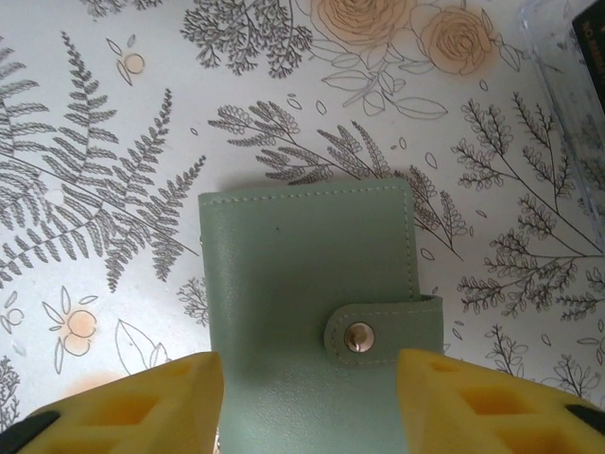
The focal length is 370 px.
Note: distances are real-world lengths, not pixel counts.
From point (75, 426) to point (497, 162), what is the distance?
0.15 meters

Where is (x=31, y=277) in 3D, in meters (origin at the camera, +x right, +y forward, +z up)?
(-0.103, 0.137, -0.019)

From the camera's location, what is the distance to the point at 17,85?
135mm

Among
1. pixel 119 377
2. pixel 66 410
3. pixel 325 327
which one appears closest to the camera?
pixel 66 410

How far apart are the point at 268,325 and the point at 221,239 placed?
0.104ft

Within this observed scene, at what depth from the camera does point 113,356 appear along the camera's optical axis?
0.14 m

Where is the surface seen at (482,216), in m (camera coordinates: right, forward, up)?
(0.071, 0.146, 0.004)

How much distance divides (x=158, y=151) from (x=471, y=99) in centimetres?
12.3

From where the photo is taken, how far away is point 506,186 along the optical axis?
0.15 meters

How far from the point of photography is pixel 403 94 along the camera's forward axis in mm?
144

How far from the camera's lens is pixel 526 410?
64 mm

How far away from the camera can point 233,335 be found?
119 mm

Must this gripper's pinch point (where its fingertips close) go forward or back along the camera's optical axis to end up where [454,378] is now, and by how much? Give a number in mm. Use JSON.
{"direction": "back", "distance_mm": 20}

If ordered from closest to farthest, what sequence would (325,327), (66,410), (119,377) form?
1. (66,410)
2. (325,327)
3. (119,377)

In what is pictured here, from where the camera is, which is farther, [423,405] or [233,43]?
[233,43]

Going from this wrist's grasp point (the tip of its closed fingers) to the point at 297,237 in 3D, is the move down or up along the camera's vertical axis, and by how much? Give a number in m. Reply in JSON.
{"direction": "up", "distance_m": 0.032}

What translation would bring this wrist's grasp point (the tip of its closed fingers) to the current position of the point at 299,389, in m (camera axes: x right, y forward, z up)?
(-0.003, 0.026, -0.017)

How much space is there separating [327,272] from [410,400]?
0.159 ft

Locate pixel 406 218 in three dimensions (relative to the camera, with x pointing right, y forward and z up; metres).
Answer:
(0.035, 0.127, 0.003)

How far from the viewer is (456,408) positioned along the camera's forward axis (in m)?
0.06

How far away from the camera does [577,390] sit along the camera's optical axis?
150mm

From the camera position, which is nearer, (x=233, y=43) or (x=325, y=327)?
(x=325, y=327)

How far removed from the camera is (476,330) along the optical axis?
0.15 m

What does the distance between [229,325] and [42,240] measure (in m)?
0.08

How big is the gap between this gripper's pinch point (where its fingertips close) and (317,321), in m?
0.03

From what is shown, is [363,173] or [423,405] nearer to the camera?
[423,405]

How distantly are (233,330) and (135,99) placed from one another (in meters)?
0.09
